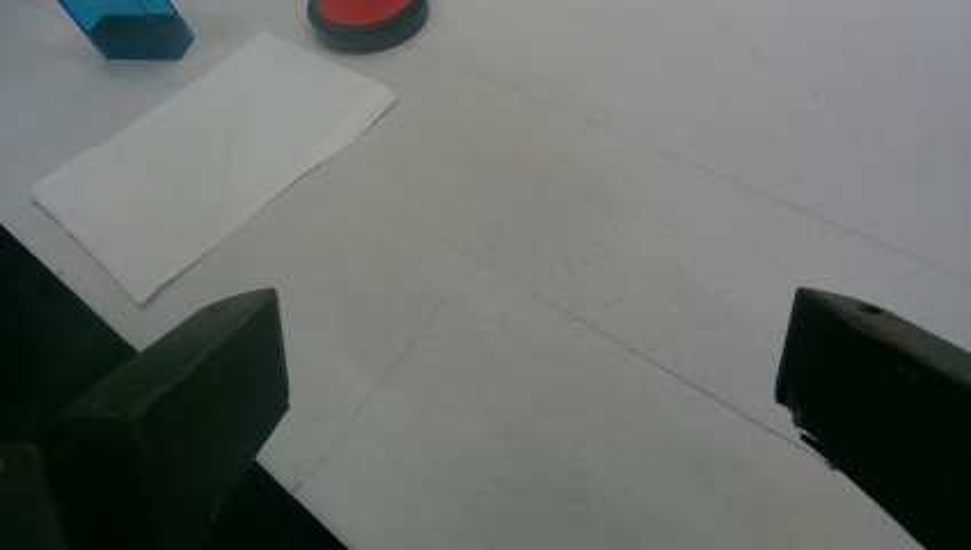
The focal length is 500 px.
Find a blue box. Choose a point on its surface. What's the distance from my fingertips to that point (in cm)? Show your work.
Where the fingertips would meet: pixel (523, 303), depth ≈ 11.2 cm
Blue box: pixel (136, 28), depth ≈ 27.4 cm
Forward = object depth − fingertip depth = 27.4 − 11.2 = 16.2 cm
Right of the fingertips ≈ -20.2 cm
Down from the fingertips ≈ -14.3 cm
Distance = √(forward² + right² + down²) = √(16.2² + (-20.2)² + (-14.3)²) = 29.6 cm
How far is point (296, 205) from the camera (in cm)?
22.6
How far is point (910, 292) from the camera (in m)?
0.182
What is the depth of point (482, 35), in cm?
27.4
